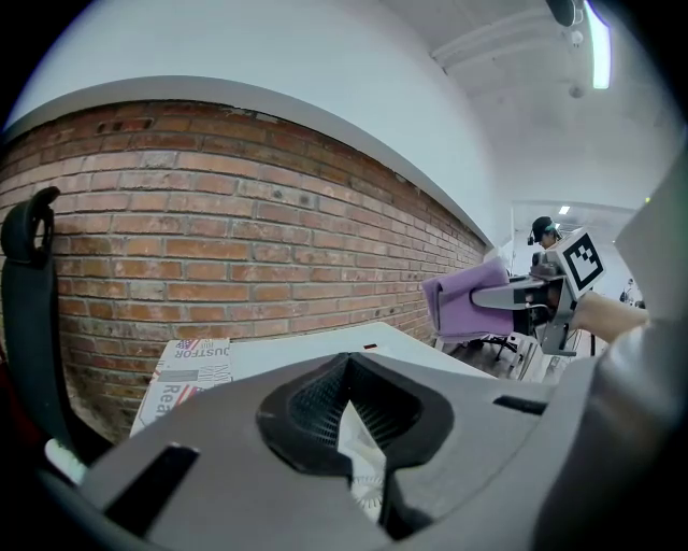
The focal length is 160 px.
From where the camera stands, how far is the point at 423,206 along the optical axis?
33.17 inches

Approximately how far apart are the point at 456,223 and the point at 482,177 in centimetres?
56.1

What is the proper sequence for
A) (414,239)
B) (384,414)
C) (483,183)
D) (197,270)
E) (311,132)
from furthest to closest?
(483,183), (414,239), (311,132), (197,270), (384,414)

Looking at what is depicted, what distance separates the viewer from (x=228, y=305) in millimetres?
403

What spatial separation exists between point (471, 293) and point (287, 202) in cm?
50.4

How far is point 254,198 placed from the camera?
40.0 centimetres

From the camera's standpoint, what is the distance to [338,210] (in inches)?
21.79

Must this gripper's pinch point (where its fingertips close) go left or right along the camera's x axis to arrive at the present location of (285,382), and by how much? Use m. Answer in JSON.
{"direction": "left", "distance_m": 0.037}

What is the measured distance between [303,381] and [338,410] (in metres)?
0.044

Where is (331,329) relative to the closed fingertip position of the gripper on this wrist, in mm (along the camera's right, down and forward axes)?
(-62, 163, 505)

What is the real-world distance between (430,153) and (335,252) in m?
0.644

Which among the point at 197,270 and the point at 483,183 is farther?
the point at 483,183

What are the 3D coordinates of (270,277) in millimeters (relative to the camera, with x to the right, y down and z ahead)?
(-225, 8, 462)

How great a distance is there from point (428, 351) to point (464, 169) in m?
1.155

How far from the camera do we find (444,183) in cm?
69.6

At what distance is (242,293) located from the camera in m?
0.422

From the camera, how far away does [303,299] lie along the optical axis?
0.534 meters

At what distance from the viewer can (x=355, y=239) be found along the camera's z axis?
2.016ft

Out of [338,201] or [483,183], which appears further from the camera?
[483,183]

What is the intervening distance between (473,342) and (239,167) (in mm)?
3202

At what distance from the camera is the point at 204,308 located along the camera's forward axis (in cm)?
36.6

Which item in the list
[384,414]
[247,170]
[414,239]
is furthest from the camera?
[414,239]

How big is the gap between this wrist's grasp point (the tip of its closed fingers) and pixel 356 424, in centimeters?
24.0

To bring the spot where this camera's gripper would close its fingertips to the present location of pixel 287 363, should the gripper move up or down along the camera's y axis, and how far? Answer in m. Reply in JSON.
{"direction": "down", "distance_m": 0.181}

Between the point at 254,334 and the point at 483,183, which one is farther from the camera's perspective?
the point at 483,183

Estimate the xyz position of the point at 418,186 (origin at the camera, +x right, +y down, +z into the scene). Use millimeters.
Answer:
(370, -444, 723)

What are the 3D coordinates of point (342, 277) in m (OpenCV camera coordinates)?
(-0.011, 0.009, 0.607)
